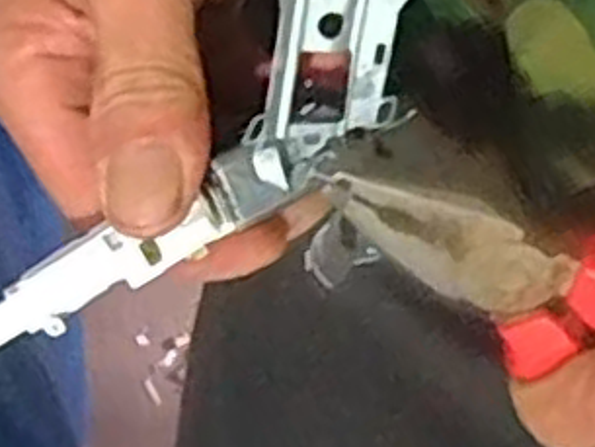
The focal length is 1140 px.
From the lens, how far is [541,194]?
0.340m

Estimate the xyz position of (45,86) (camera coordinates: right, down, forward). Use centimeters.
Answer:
(-5.9, -3.2, 26.2)

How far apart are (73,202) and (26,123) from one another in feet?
0.071

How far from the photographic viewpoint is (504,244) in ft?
0.841

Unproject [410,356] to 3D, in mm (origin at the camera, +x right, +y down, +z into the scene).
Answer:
(32, 38, 336)

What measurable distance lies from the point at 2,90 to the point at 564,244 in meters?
0.134

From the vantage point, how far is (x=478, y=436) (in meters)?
0.328

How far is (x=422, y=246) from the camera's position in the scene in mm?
262

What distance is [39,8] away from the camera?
25.8 cm

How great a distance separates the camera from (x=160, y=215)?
24.2 centimetres

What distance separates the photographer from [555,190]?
13.38 inches

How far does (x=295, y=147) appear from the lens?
0.261 metres

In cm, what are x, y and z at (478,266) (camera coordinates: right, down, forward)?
(4.0, 0.9, 26.1)

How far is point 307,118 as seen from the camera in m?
0.262
